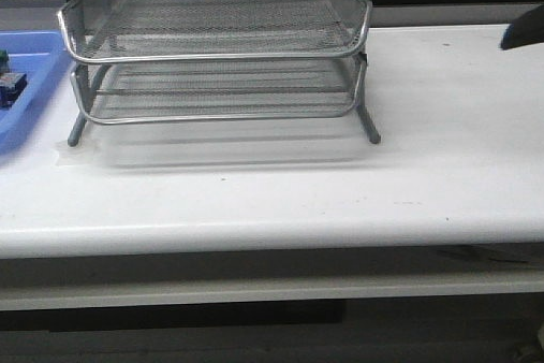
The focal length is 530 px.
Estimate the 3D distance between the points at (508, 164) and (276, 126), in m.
0.213
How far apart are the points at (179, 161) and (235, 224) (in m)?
0.106
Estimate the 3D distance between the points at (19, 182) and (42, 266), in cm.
18.8
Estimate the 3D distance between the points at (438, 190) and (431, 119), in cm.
13.3
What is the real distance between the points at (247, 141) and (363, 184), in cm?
12.5
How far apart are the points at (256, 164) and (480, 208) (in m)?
0.183
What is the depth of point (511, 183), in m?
0.430
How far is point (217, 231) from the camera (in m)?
0.390
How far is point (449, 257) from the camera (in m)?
0.589
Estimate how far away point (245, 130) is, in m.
0.532
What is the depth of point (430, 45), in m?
0.756
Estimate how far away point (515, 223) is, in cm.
39.1
